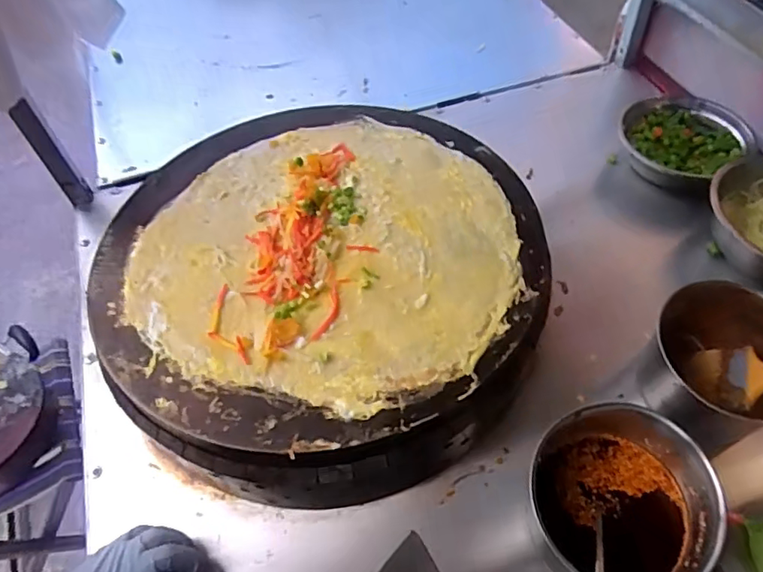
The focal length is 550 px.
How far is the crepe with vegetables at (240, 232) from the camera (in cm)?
55.5
